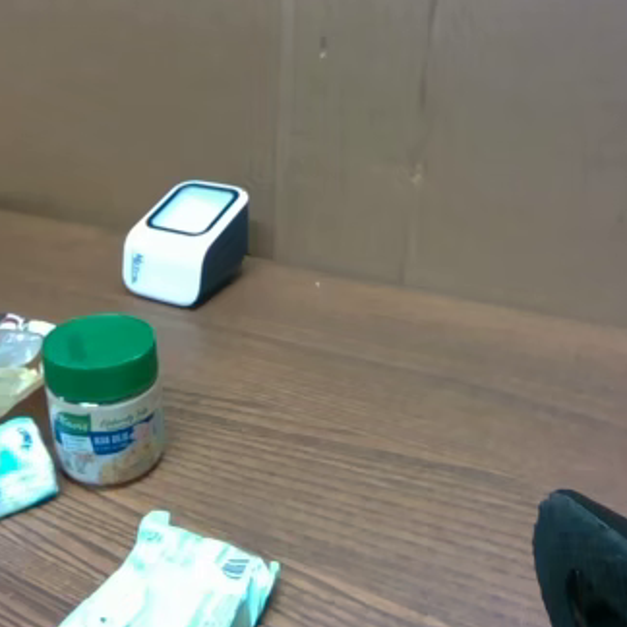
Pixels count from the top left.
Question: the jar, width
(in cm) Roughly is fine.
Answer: 6 cm

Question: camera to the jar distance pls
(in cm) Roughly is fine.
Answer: 34 cm

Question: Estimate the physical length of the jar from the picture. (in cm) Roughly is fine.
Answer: 10 cm

